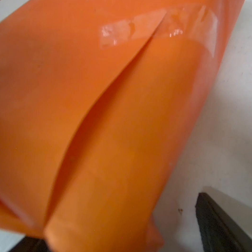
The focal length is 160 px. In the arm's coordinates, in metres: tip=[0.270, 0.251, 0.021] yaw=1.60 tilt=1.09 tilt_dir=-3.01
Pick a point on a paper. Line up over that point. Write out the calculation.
Paper: pixel (75, 96)
Going straight down, the gripper lands at: (138, 205)
Gap right in the picture: about -0.013 m
Gap up in the picture: about 0.030 m
Picture right, in the arm's axes = (cos(yaw), sin(yaw)) = (cos(1.60), sin(1.60)) = (-0.029, 1.000)
Picture up, in the arm's axes = (-sin(yaw), cos(yaw)) = (-1.000, -0.029)
Move = gap right * picture right + gap up * picture up = -0.013 * (-0.029, 1.000) + 0.030 * (-1.000, -0.029) = (-0.030, -0.014) m
Goal = tip + move = (0.270, 0.251) + (-0.030, -0.014) = (0.240, 0.237) m
Distance to move = sqrt((-0.030)^2 + (-0.014)^2) = 0.033 m
Lined up to begin with (within 0.02 m)? 0.033 >= 0.02, so no
